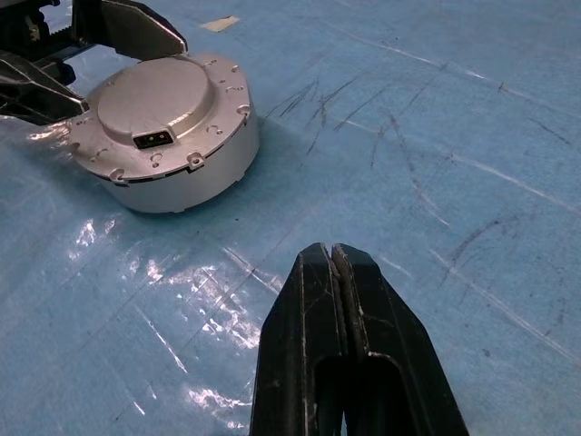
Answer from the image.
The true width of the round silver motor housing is 8.3 cm.
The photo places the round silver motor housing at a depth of 16.1 cm.
